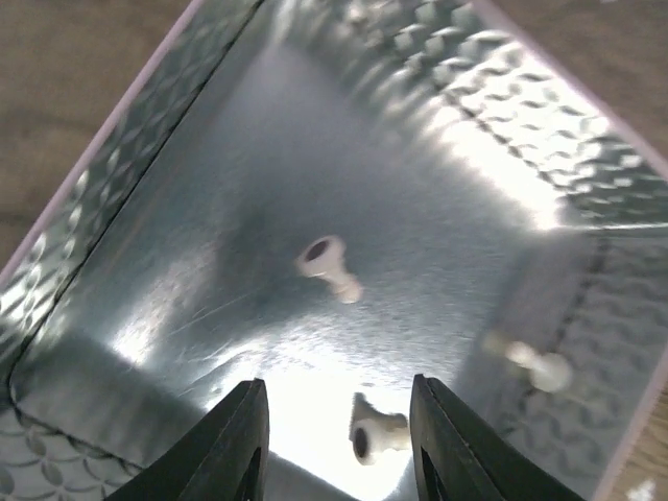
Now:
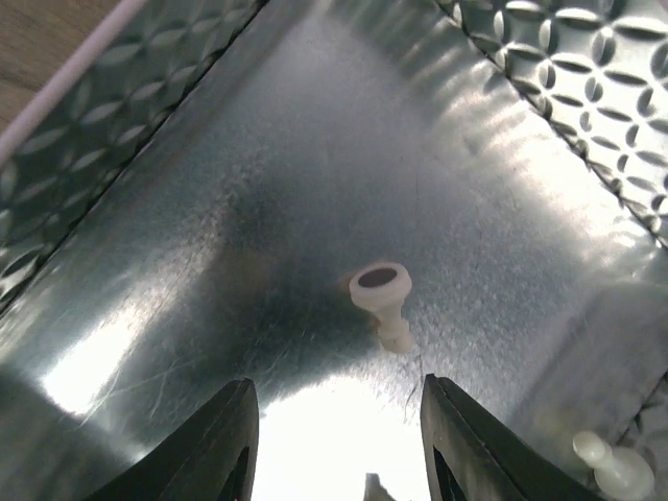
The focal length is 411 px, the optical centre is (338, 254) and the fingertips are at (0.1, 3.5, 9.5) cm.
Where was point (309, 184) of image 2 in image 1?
[279, 174]
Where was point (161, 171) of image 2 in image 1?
[170, 174]
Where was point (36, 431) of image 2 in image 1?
[101, 376]
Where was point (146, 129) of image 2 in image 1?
[157, 145]
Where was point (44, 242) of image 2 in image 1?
[91, 236]
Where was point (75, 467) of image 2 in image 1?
[134, 400]
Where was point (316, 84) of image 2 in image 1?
[278, 97]
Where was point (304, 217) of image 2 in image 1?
[278, 199]
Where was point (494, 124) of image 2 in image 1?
[420, 115]
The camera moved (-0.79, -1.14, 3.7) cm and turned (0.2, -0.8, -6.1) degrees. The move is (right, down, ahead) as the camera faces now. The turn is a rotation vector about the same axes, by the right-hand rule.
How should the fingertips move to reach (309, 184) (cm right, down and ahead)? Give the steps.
Match in image 1: (279, 174)
Lens distortion: small
With the camera's turn undone = (279, 174) rotated by (-0.2, 0.8, 6.1) degrees = (294, 170)
Parallax in x = 294 - 309 = -15 px
Pixels from centre = 294 - 338 = -44 px
Depth = (focal length * move right - pixels from centre * move ahead) / parallax = (411 * (-0.79) - (-44) * 3.7) / (-15) = (-324.69 - (-162.8)) / (-15) = -161.89 / (-15) = 10.8 cm
Right of the camera = (x - centre x) * depth / focal length = (309 - 338) * 10.8 / 411 = -0.8 cm
Down from the camera = (y - centre y) * depth / focal length = (184 - 254) * 10.8 / 411 = -1.8 cm
From the fingertips = (right, down, depth) - fingertips = (-0.8, -1.8, 10.8) - (0.1, 3.5, 9.5) = (-0.9, -5.3, 1.3) cm
Between the fingers? no
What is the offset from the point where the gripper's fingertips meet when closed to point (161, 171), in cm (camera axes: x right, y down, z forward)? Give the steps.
Match in image 1: (170, 174)
Lens distortion: small
With the camera's turn undone = (170, 174) rotated by (-0.2, 0.8, 6.1) degrees = (186, 159)
Parallax in x = 186 - 161 = 25 px
Pixels from centre = 186 - 338 = -152 px
Depth = (focal length * move right - pixels from centre * move ahead) / parallax = (411 * (-0.79) - (-152) * 3.7) / 25 = (-324.69 - (-562.4)) / 25 = 237.71 / 25 = 9.5 cm
Right of the camera = (x - centre x) * depth / focal length = (161 - 338) * 9.5 / 411 = -4.1 cm
Down from the camera = (y - centre y) * depth / focal length = (171 - 254) * 9.5 / 411 = -1.9 cm
From the fingertips = (right, down, depth) - fingertips = (-4.1, -1.9, 9.5) - (0.1, 3.5, 9.5) = (-4.2, -5.4, 0.0) cm
Between the fingers? no
